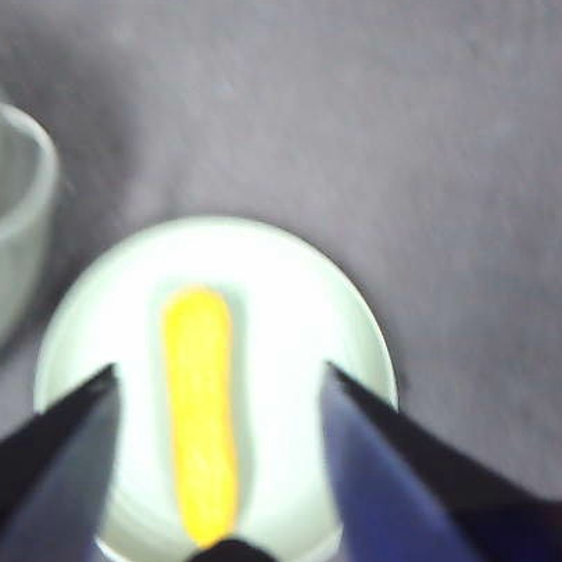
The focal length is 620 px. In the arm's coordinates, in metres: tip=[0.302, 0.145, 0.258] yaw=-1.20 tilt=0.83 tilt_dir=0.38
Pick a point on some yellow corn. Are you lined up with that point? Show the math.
Yellow corn: at (197, 328)
Where the gripper would land, going straight down: (221, 491)
Offset right in the picture ≈ -0.014 m
Offset up in the picture ≈ 0.084 m
Picture right, in the arm's axes = (cos(yaw), sin(yaw)) = (cos(-1.20), sin(-1.20)) = (0.362, -0.932)
Picture up, in the arm's axes = (-sin(yaw), cos(yaw)) = (0.932, 0.362)
Move = offset right × picture right + offset up × picture up = -0.014 × (0.362, -0.932) + 0.084 × (0.932, 0.362) = (0.073, 0.043) m
Target = tip + move = (0.302, 0.145) + (0.073, 0.043) = (0.375, 0.188) m
Length of the move = √(0.073² + 0.043²) = 0.085 m
Lined up (within 0.02 m)? 0.085 ≥ 0.02, so no
